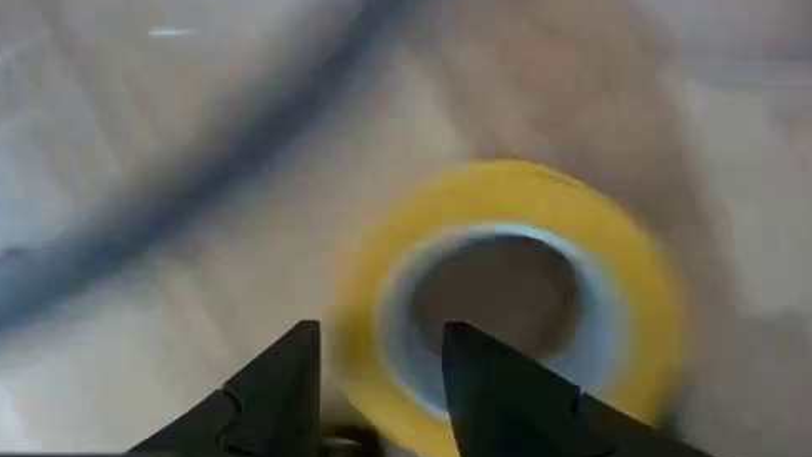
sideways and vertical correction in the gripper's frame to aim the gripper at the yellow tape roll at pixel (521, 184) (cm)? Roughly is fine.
right 3 centimetres; up 3 centimetres
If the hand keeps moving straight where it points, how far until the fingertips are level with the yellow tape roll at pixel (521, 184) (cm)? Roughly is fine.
approx. 2 centimetres
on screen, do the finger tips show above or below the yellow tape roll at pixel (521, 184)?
below
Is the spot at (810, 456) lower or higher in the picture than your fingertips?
lower
